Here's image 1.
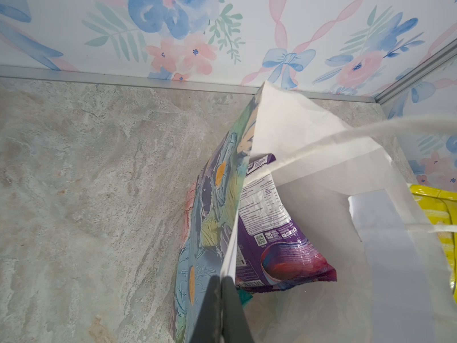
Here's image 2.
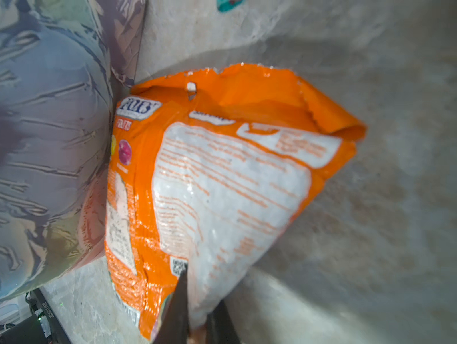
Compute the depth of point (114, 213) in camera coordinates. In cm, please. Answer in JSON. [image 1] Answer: {"result_cm": 30.4}
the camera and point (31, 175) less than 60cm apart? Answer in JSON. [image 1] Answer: {"result": true}
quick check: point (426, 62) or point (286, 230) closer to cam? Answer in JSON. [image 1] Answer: {"result": "point (286, 230)"}
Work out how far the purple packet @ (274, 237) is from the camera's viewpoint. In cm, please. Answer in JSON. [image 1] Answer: {"result_cm": 19.4}
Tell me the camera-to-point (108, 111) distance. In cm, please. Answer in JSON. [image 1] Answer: {"result_cm": 35.8}
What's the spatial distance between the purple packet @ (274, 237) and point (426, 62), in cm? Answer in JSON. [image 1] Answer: {"result_cm": 84.3}
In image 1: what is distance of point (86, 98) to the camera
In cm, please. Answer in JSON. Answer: {"result_cm": 35.0}
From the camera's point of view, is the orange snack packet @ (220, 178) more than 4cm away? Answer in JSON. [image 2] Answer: {"result": true}
